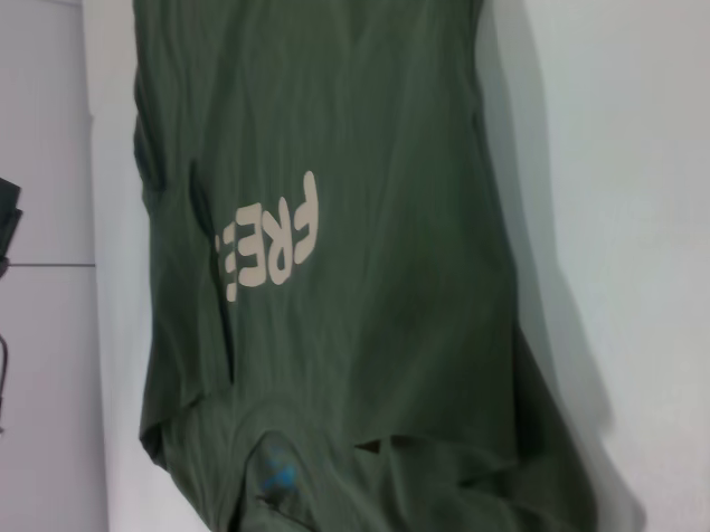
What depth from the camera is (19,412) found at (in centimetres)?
89.6

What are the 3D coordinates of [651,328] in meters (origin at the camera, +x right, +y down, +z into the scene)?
(0.086, 0.018, 0.197)

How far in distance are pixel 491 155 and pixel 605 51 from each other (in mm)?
55

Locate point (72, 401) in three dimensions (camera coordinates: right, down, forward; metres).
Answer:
(-0.384, 0.185, 0.932)

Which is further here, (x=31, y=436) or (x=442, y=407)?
(x=31, y=436)

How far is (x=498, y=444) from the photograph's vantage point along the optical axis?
0.218 metres

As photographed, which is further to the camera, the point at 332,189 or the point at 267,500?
the point at 267,500

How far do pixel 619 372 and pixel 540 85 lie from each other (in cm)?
9.9

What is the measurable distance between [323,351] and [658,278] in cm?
20.2

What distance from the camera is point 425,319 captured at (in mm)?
242

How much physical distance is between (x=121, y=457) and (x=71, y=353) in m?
0.191

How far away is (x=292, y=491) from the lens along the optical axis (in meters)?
0.402

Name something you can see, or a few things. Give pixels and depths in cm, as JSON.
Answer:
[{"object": "shirt", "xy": [366, 220], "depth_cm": 31.8}]

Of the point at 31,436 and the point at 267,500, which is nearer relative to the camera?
the point at 267,500

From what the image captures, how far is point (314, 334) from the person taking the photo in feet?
1.220

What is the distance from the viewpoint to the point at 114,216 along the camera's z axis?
2.725 feet

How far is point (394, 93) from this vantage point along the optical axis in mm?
288

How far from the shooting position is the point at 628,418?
0.203 m
